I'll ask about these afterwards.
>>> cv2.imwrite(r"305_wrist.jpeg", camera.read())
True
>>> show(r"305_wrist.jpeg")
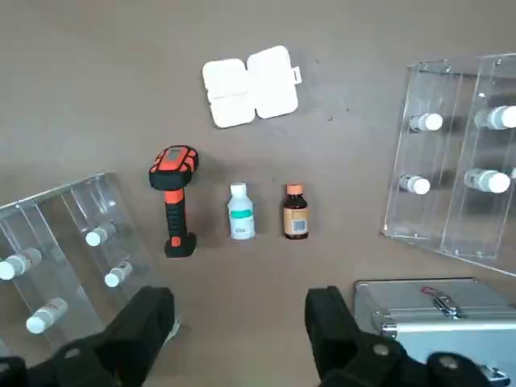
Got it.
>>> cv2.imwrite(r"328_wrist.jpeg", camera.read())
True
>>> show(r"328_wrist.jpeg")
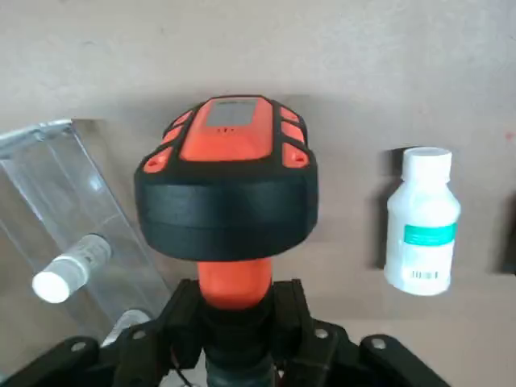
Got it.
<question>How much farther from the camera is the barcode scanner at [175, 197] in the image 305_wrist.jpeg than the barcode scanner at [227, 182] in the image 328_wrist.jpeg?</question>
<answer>0.438m</answer>
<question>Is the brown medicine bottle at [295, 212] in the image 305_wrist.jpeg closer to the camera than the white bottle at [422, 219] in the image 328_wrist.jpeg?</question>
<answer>No</answer>
